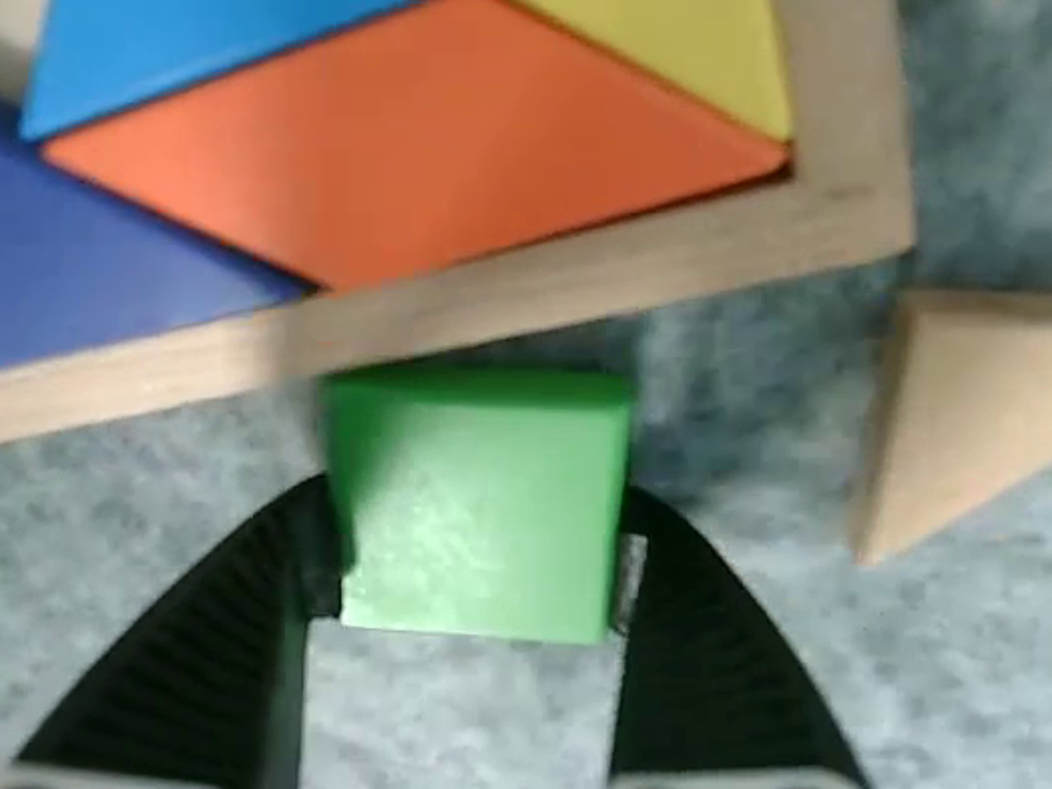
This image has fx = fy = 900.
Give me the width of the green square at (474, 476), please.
Close to 0.034 m.
